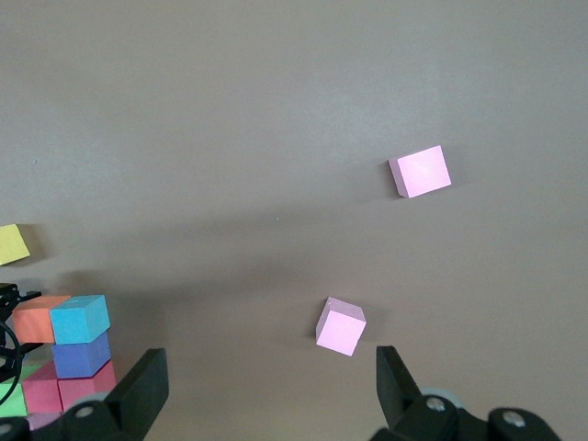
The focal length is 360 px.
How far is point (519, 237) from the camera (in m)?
0.568
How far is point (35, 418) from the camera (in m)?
0.605
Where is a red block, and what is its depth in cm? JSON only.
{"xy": [74, 388], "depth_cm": 58.7}
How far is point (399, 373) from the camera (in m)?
0.124
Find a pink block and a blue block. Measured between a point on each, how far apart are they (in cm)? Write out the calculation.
Pink block: at (342, 322), depth ~ 54.3 cm
Blue block: at (80, 319), depth ~ 56.8 cm
Gap in the image plane ~ 41.8 cm
Depth gap = 56.8 - 54.3 = 2.5 cm
Total distance = sqrt(gap in the image plane**2 + depth gap**2) = sqrt(41.8**2 + 2.5**2) = 41.9 cm
